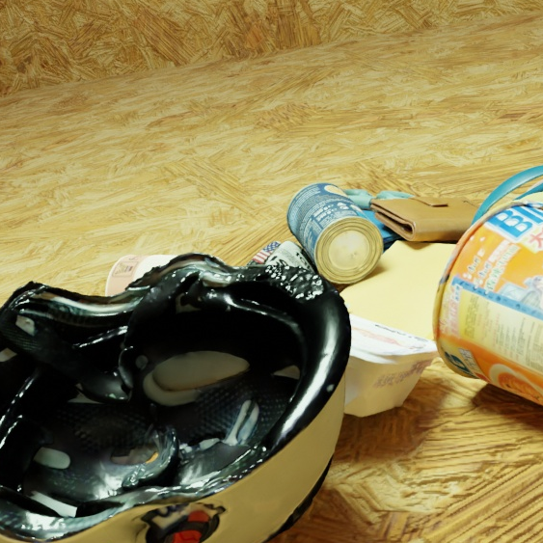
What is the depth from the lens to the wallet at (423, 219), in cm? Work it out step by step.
Opposite edges: (370, 208), (477, 208)
Real size across the line of sight ≈ 12.2 cm
Size in pixels = 477 - 370 = 107 px
Focal length ≈ 880 px
Depth = focal length · real size / size in pixels = 880 · 12.2 / 107 = 100.3 cm
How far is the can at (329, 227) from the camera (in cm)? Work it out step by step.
Opposite edges: (296, 193), (368, 274)
Real size across the line of sight ≈ 11.5 cm
Size in pixels = √((368 - 296)² + (274 - 193)²) = 108 px
Depth = focal length · real size / size in pixels = 880 · 11.5 / 108 = 93.7 cm
